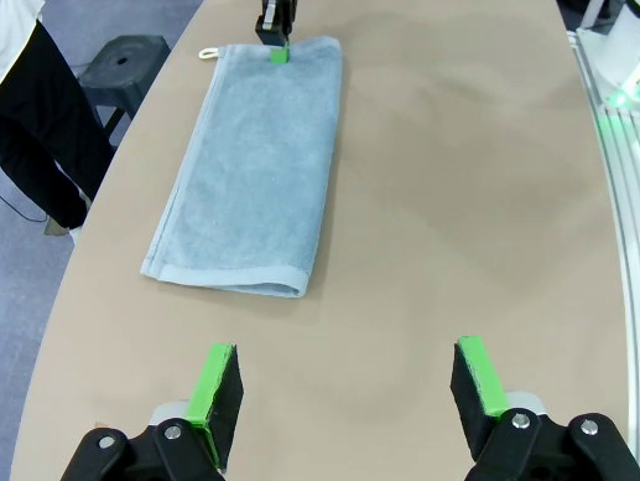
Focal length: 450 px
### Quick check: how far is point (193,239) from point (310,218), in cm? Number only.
12

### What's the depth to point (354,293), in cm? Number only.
42

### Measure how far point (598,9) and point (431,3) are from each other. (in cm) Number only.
140

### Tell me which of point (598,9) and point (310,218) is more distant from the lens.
point (598,9)

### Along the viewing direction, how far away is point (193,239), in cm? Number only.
45

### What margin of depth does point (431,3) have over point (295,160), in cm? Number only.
14

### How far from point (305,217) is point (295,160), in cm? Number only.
8

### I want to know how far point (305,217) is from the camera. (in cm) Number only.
45

